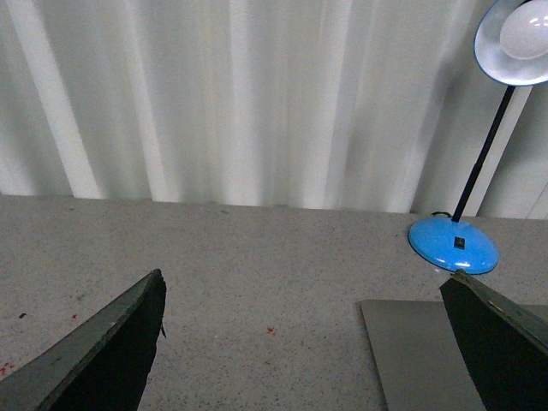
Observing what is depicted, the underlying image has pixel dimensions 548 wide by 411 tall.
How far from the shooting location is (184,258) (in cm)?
52.1

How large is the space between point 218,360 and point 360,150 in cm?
43.9

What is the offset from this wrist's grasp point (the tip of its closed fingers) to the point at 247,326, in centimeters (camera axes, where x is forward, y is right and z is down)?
(31.5, -4.0, 12.0)

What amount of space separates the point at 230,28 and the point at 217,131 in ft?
0.540

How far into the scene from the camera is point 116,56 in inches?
21.18

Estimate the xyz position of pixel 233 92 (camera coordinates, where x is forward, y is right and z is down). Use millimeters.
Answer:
(539, -64, -186)

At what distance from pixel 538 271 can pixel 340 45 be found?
18.40 inches

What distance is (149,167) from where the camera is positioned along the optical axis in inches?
24.41

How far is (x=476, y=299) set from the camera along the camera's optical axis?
86mm

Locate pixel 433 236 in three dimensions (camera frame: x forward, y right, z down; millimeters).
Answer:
(560, 264, 43)

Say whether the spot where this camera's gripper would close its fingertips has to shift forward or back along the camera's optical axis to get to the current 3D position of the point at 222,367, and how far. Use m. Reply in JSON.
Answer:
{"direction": "forward", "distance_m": 0.266}

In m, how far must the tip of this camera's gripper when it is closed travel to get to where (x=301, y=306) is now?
0.363

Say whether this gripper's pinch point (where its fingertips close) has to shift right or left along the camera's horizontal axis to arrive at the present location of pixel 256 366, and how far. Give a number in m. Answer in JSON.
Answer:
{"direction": "left", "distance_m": 0.028}

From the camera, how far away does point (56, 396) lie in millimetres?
57

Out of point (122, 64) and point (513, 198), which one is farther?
point (513, 198)

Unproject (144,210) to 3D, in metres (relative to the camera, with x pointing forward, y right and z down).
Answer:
(0.633, -0.240, -0.001)

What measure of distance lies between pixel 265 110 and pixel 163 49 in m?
0.182

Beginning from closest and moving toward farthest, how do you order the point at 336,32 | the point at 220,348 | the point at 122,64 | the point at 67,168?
the point at 220,348 < the point at 336,32 < the point at 122,64 < the point at 67,168

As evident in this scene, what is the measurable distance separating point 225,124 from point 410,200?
0.376 metres

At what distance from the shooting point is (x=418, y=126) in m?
0.563

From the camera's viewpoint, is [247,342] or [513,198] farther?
[513,198]

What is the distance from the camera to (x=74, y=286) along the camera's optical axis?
46.0 cm

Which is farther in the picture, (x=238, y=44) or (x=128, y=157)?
(x=128, y=157)

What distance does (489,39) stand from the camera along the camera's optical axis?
40.0cm

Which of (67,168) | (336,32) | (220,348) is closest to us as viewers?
(220,348)

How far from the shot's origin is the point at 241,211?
0.643 m

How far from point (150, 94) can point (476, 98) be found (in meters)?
0.532
